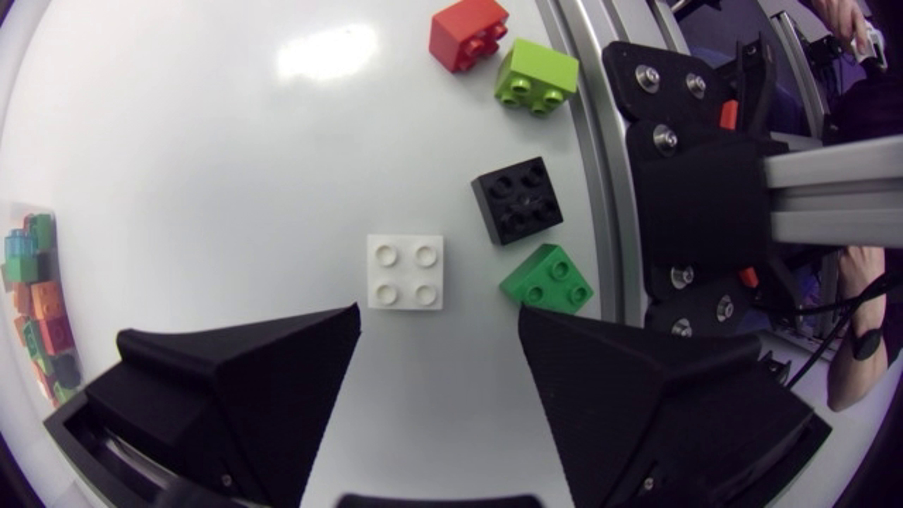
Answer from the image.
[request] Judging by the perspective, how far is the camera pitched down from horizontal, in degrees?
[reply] 81 deg
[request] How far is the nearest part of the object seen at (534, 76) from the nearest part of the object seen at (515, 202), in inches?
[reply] 0.9 inches
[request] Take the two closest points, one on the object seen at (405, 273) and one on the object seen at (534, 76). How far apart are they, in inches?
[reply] 2.8 inches
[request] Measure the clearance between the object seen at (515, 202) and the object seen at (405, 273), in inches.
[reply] 0.8 inches
